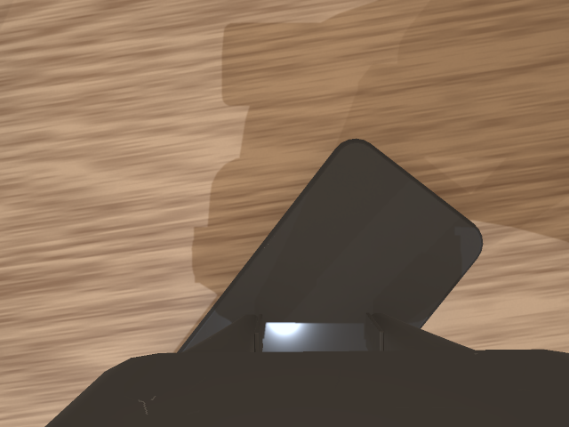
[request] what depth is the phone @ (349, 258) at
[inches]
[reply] 4.8 inches from the camera.
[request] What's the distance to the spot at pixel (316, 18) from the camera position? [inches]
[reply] About 5.1 inches.
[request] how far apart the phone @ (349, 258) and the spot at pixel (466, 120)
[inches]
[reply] Looks like 2.8 inches.
